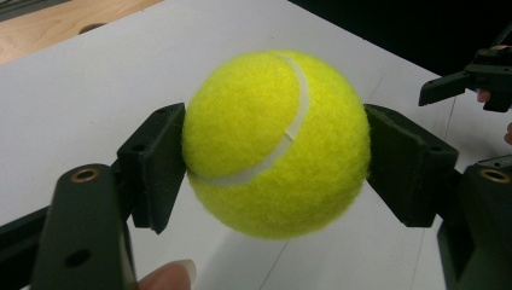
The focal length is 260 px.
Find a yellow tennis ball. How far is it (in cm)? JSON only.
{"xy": [275, 144], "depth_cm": 7.9}
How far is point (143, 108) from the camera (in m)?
0.239
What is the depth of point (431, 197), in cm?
7.9
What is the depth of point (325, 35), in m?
0.383
